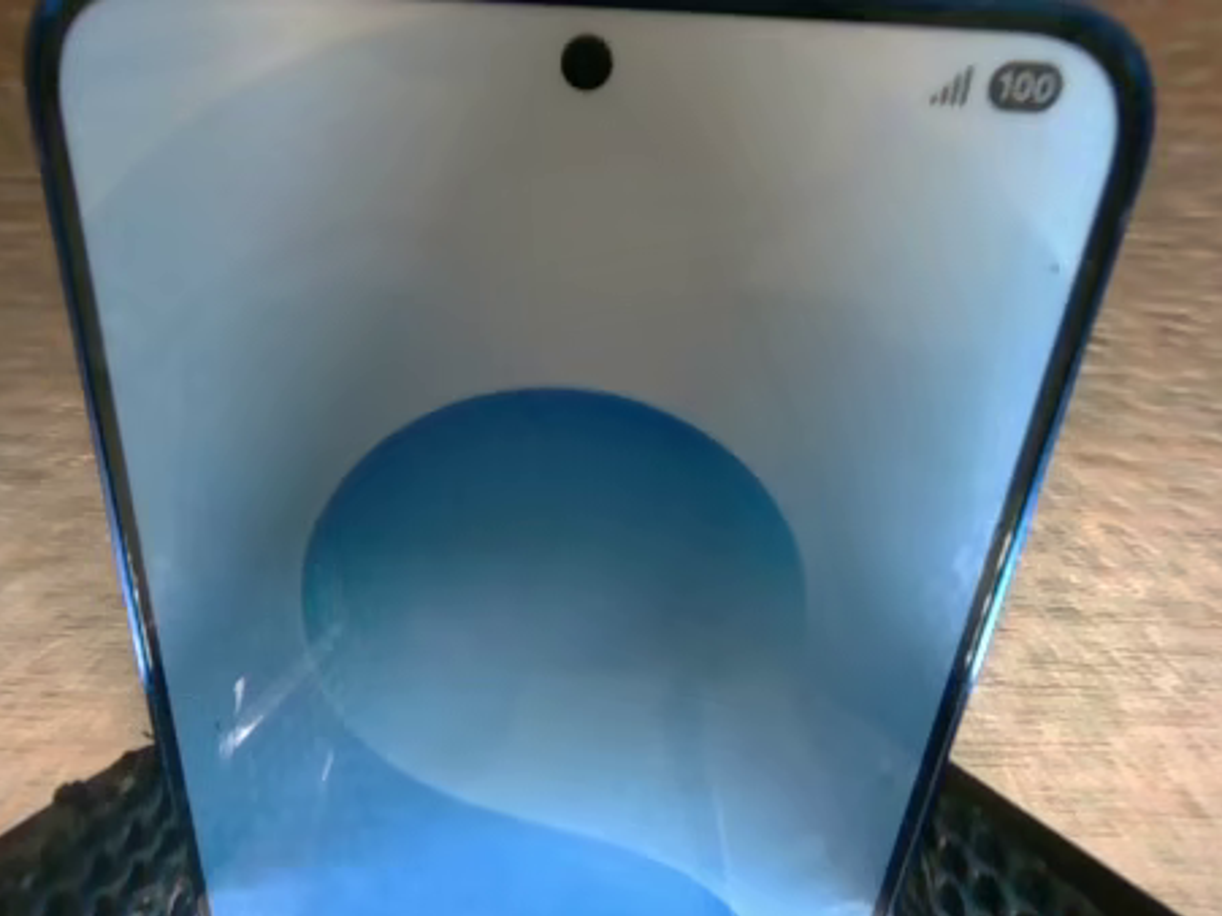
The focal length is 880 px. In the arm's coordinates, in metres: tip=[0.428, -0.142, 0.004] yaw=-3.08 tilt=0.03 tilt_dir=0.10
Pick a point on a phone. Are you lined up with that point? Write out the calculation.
Phone: pixel (581, 294)
Where the gripper would land: (553, 801)
Error right in the picture ≈ 0.002 m
Error up in the picture ≈ 0.056 m
Picture right, in the arm's axes = (cos(yaw), sin(yaw)) = (cos(-3.08), sin(-3.08)) = (-0.998, -0.062)
Picture up, in the arm's axes = (-sin(yaw), cos(yaw)) = (0.062, -0.998)
Move = error right × picture right + error up × picture up = 0.002 × (-0.998, -0.062) + 0.056 × (0.062, -0.998) = (0.001, -0.056) m
New position = tip + move = (0.428, -0.142) + (0.001, -0.056) = (0.429, -0.198) m
Distance to move = √(0.001² + (-0.056)²) = 0.056 m
Lined up (within 0.02 m)? 0.056 ≥ 0.02, so no
